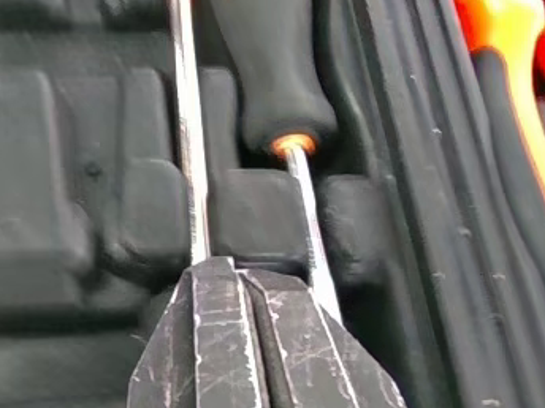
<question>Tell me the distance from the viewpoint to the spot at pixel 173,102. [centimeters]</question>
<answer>14.4</answer>
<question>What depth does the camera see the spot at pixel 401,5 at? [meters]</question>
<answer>0.156</answer>
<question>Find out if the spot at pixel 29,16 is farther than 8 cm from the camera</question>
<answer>yes</answer>
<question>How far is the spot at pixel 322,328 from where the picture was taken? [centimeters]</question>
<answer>7.6</answer>
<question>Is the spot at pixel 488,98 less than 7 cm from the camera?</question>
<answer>no</answer>
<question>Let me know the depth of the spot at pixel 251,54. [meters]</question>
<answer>0.148</answer>
